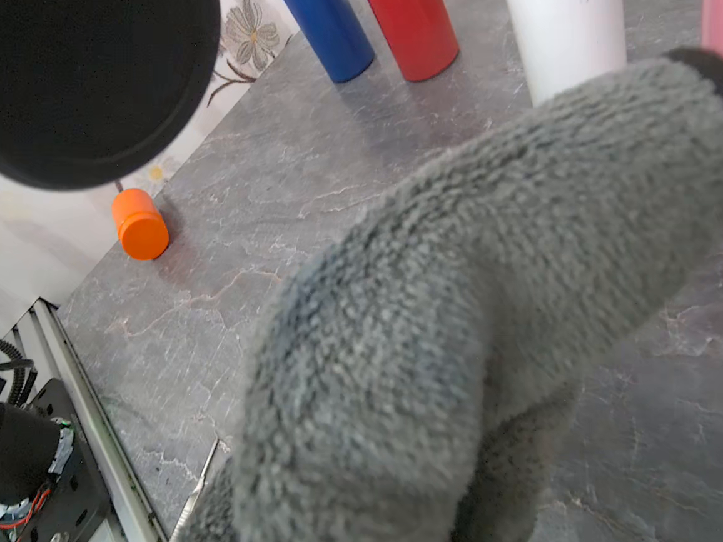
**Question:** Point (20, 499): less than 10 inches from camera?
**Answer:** No

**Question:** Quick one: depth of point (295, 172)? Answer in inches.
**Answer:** 18.2 inches

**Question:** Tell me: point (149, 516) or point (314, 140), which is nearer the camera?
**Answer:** Point (149, 516)

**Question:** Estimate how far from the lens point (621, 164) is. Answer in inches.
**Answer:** 2.2 inches

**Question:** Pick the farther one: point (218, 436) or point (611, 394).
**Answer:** Point (218, 436)

